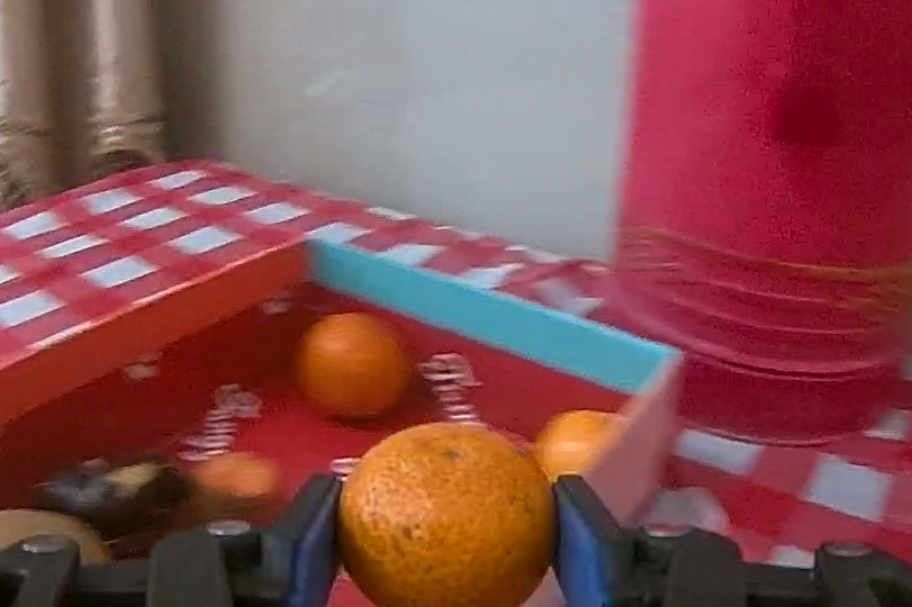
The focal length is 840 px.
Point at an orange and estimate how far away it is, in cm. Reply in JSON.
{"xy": [444, 523], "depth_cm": 10.9}
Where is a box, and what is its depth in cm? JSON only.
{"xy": [43, 371], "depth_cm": 25.3}
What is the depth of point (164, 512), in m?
0.232
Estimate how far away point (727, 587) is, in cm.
8.0
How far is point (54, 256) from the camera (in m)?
0.460
